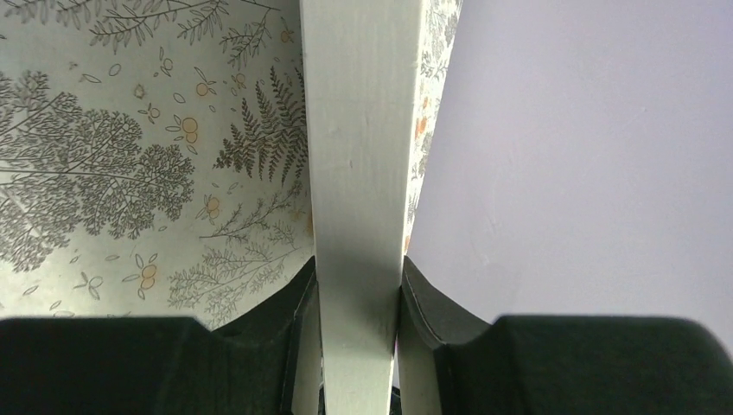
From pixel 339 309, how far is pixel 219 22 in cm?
20.7

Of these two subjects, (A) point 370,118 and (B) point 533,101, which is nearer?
(A) point 370,118

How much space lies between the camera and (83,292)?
0.200m

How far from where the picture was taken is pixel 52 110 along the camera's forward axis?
16.7 cm

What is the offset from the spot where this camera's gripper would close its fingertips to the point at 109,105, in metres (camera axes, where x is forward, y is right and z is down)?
(0.038, -0.129, -0.072)

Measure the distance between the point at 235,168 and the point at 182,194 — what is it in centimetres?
4.7

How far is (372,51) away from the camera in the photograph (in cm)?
8.1

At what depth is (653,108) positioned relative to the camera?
2.026 ft

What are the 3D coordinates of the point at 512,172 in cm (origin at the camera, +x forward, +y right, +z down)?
(72.8, 28.2, -7.7)

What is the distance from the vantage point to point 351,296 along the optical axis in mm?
115

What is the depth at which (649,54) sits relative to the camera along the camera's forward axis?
23.89 inches

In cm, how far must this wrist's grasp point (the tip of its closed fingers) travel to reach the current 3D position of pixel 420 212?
68.1

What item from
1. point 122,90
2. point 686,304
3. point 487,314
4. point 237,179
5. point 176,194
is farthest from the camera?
point 487,314

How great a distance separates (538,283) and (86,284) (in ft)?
2.429

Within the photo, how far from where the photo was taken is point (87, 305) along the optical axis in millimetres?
204

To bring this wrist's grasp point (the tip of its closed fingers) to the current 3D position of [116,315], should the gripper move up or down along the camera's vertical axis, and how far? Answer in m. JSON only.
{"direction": "down", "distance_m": 0.044}

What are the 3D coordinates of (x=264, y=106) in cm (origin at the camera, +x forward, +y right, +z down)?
(28.7, -8.1, -8.1)

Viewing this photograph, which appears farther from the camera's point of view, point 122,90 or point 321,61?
point 122,90

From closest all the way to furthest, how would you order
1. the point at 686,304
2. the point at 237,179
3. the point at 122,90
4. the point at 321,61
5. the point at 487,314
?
1. the point at 321,61
2. the point at 122,90
3. the point at 237,179
4. the point at 686,304
5. the point at 487,314

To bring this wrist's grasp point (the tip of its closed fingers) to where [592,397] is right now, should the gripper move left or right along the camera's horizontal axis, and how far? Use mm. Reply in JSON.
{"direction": "right", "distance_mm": 20}

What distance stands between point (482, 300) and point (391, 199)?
0.764 meters

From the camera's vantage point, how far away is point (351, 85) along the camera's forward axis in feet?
0.278

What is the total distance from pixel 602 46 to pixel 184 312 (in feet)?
2.427

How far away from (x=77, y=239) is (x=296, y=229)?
7.86 inches

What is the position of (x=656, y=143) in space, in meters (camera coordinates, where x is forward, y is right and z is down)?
(0.623, 0.489, -0.116)

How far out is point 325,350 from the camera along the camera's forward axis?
12.6 centimetres

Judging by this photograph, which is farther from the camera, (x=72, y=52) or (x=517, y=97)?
(x=517, y=97)
